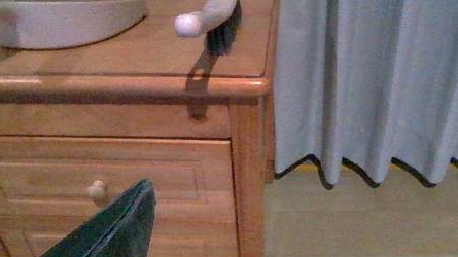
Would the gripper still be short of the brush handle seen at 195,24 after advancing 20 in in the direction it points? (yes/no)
No
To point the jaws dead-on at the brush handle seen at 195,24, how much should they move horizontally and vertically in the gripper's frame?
9.9 cm left, 6.9 cm down
